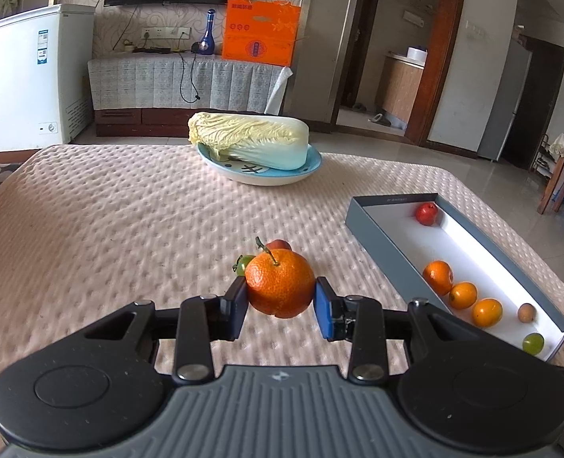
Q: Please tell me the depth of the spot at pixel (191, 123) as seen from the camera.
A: 17.2 in.
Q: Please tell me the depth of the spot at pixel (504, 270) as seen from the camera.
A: 11.8 in.
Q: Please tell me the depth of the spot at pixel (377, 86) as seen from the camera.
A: 127.6 in.
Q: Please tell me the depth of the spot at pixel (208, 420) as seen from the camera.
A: 1.9 in.
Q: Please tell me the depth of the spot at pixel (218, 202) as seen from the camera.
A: 15.0 in.
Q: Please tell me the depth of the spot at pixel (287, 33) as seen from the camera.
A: 54.6 in.
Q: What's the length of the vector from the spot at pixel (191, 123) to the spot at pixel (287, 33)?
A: 52.2 in.
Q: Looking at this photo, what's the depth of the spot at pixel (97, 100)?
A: 55.6 in.
